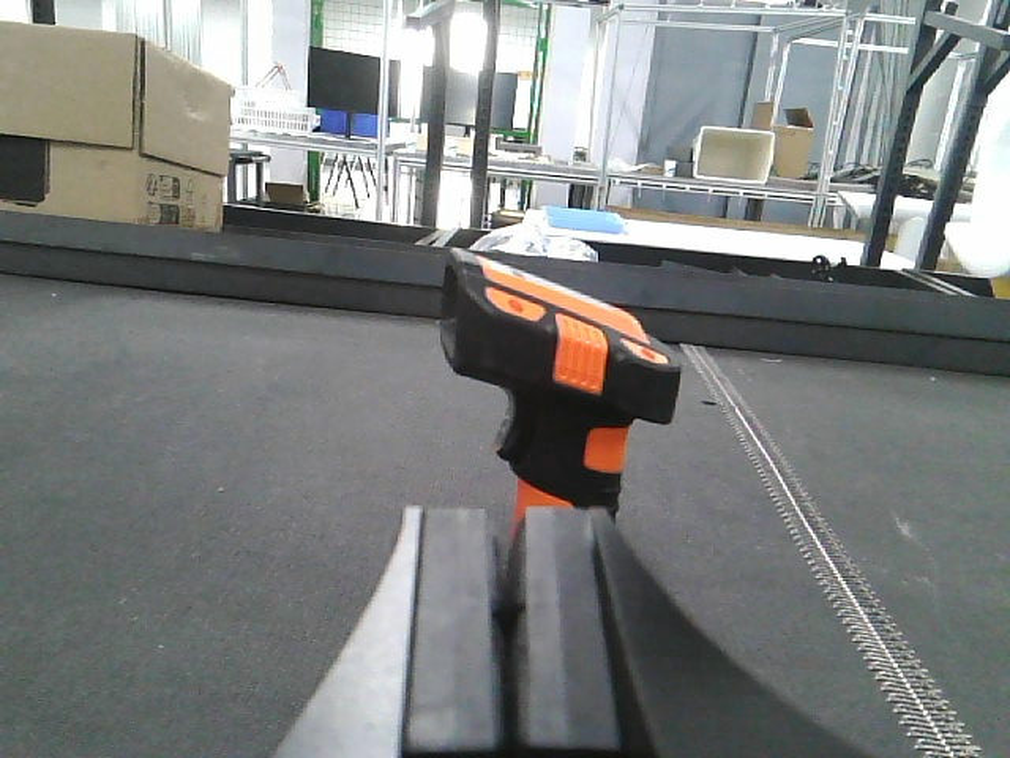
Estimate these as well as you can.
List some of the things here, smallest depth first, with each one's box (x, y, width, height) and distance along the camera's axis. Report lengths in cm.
- orange and black scanner: [440, 251, 240, 273]; 29.0 cm
- cardboard box: [0, 22, 230, 209]; 93.0 cm
- clear plastic bag: [470, 223, 128, 39]; 169.8 cm

